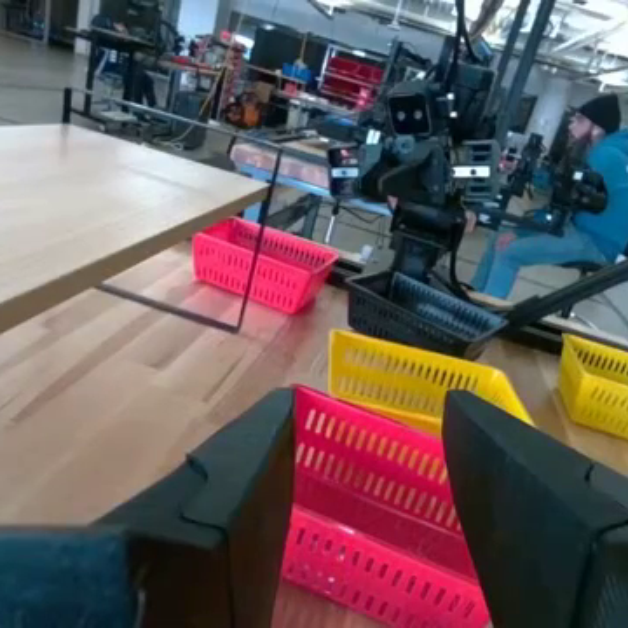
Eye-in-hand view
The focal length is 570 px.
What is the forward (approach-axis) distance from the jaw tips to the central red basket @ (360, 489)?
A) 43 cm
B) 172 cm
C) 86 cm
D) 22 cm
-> D
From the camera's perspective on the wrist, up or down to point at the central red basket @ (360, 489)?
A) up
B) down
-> B
